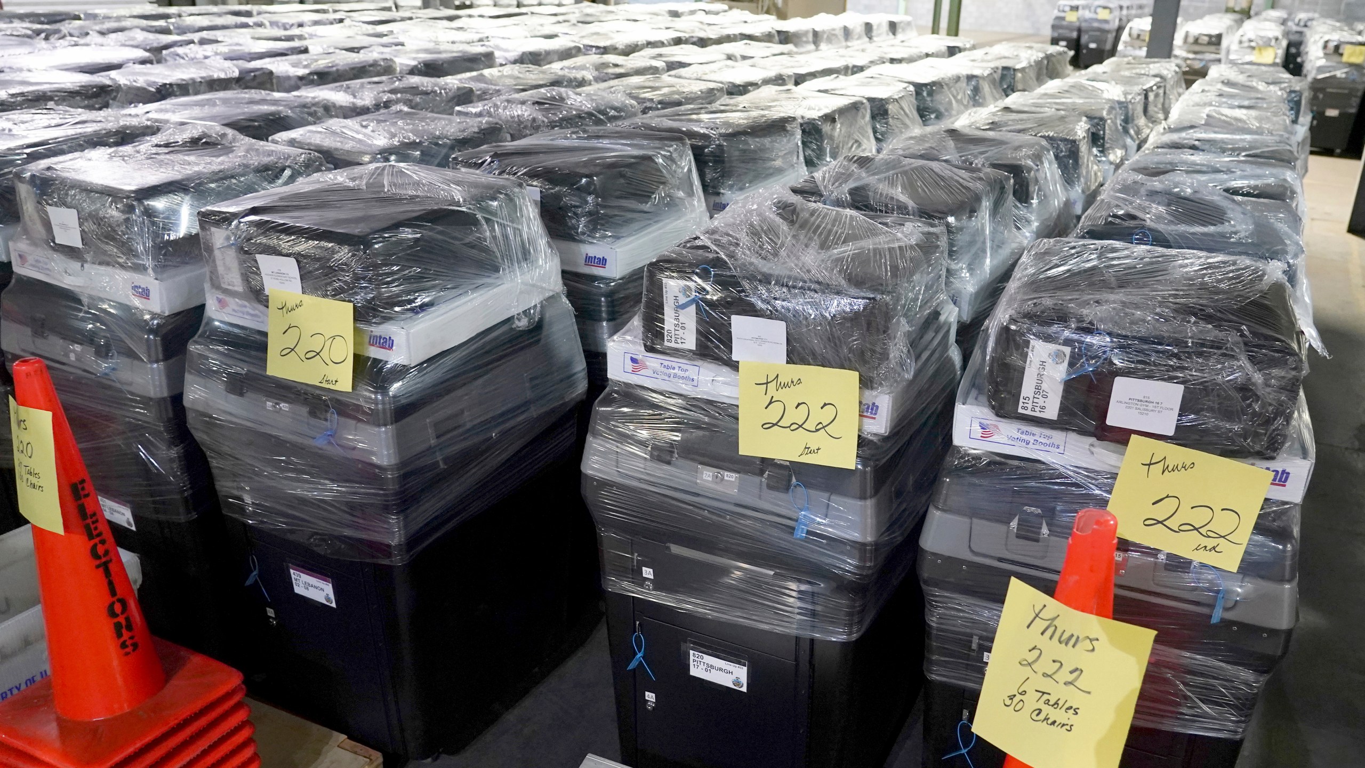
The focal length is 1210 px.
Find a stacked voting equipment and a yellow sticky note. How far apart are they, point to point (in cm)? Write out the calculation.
Stacked voting equipment: pixel (399, 450), depth ≈ 210.9 cm
Yellow sticky note: pixel (1188, 502), depth ≈ 171.3 cm
Gap in the image plane ≈ 120.7 cm
Depth gap = 210.9 − 171.3 = 39.6 cm
Distance = √(gap in the image plane² + depth gap²) = √(120.7² + 39.6²) = 127.0 cm
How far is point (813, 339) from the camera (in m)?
1.92
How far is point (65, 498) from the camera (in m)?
1.94
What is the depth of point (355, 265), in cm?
206.3
